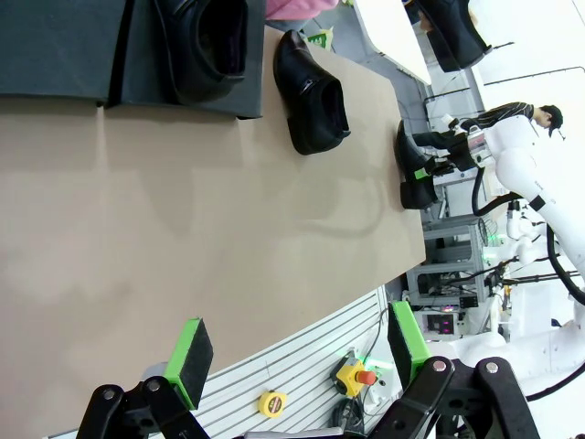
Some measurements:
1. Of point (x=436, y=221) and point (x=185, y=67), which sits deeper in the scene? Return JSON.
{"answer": "point (x=436, y=221)"}
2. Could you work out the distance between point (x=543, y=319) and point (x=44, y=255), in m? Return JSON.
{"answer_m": 3.607}
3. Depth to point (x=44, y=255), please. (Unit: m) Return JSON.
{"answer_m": 0.294}
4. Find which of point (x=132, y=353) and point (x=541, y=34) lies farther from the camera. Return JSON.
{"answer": "point (x=541, y=34)"}
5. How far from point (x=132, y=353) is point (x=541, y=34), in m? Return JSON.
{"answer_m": 4.866}
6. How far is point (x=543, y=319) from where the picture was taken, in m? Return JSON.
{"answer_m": 2.496}
